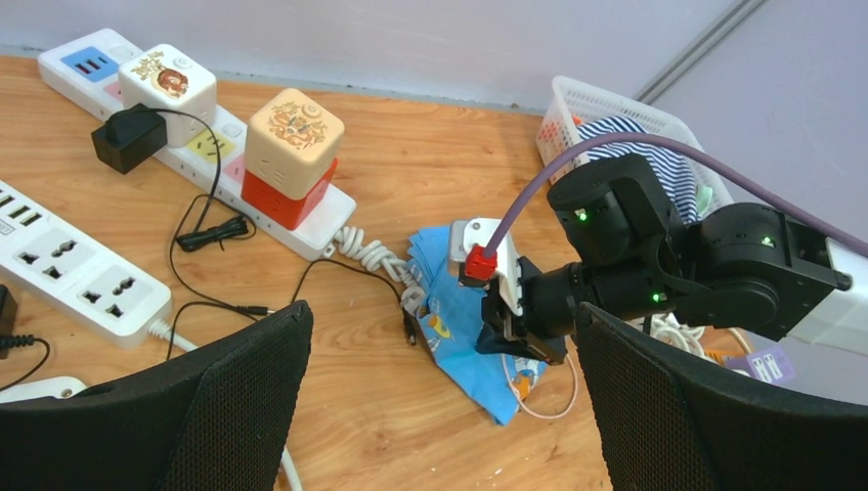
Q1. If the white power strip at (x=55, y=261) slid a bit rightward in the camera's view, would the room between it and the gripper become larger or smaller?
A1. Smaller.

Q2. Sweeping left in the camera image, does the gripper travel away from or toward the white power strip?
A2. Toward.

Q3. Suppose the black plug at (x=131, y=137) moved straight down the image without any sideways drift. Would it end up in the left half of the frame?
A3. Yes.

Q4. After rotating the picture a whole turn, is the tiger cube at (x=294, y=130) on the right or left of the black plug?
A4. Right.

